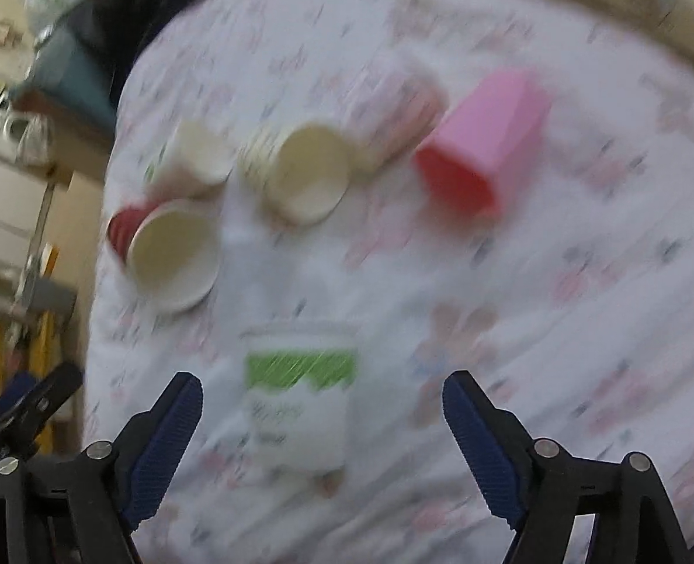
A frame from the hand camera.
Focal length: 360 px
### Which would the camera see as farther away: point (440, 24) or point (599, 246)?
point (440, 24)

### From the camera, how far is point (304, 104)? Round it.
32cm

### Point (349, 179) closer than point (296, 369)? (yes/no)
no

